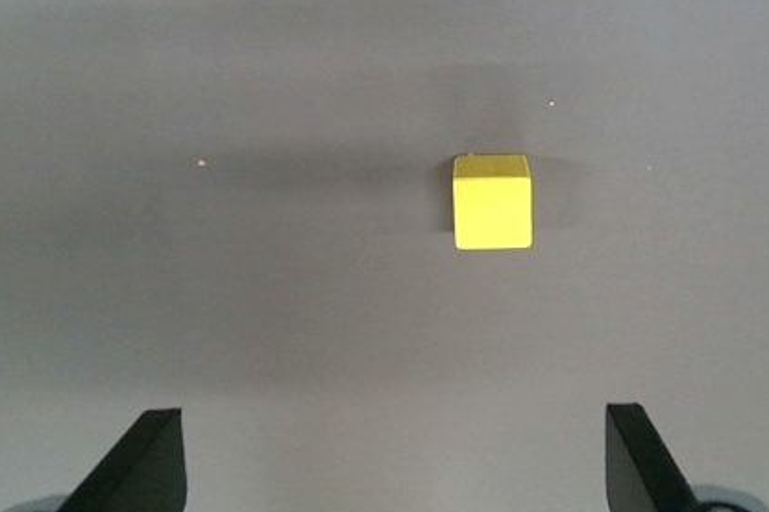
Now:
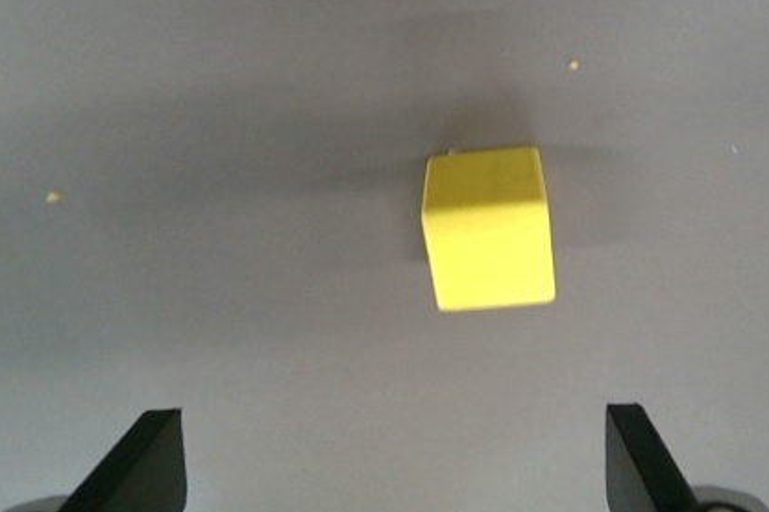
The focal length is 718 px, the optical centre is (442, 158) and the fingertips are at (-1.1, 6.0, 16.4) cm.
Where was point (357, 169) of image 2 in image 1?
[406, 161]
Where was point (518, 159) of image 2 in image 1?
[513, 158]
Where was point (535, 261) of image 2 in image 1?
[521, 216]
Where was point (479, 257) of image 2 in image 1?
[486, 211]
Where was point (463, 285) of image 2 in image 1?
[473, 230]
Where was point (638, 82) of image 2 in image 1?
[593, 117]
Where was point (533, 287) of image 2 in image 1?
[519, 237]
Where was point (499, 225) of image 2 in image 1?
[500, 190]
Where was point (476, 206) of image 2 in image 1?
[486, 177]
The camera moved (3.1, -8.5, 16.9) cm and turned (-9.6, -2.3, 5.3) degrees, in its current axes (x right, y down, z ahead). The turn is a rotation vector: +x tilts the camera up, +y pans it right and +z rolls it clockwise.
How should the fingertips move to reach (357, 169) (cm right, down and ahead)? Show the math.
In image 1: (406, 161)
Lens distortion: small
Corrected for the turn = (406, 161) rotated by (9.6, 2.3, -5.3) degrees = (429, 42)
Parallax in y = 42 - 169 = -127 px
Pixels from centre = 42 - 158 = -116 px
Depth = (focal length * move down - pixels from centre * move ahead) / parallax = (718 * (-8.5) - (-116) * 16.9) / (-127) = (-6103 - (-1960.4)) / (-127) = -4142.6 / (-127) = 32.6 cm
Right of the camera = (x - centre x) * depth / focal length = (357 - 442) * 32.6 / 718 = -3.9 cm
Down from the camera = (y - centre y) * depth / focal length = (169 - 158) * 32.6 / 718 = 0.5 cm
Offset = (right, down, depth) - fingertips = (-3.9, 0.5, 32.6) - (-1.1, 6.0, 16.4) = (-2.8, -5.5, 16.2) cm
If I closed now, would that point be between the fingertips? no
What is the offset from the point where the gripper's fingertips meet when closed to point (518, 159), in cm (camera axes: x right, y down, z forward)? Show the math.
In image 1: (513, 158)
Lens distortion: small
Corrected for the turn = (513, 158) rotated by (9.6, 2.3, -5.3) degrees = (538, 28)
Parallax in y = 28 - 159 = -131 px
Pixels from centre = 28 - 158 = -130 px
Depth = (focal length * move down - pixels from centre * move ahead) / parallax = (718 * (-8.5) - (-130) * 16.9) / (-131) = (-6103 - (-2197)) / (-131) = -3906 / (-131) = 29.8 cm
Right of the camera = (x - centre x) * depth / focal length = (518 - 442) * 29.8 / 718 = 3.2 cm
Down from the camera = (y - centre y) * depth / focal length = (159 - 158) * 29.8 / 718 = 0.0 cm
Offset = (right, down, depth) - fingertips = (3.2, 0.0, 29.8) - (-1.1, 6.0, 16.4) = (4.3, -6.0, 13.4) cm
If I closed now, would that point be between the fingertips? no
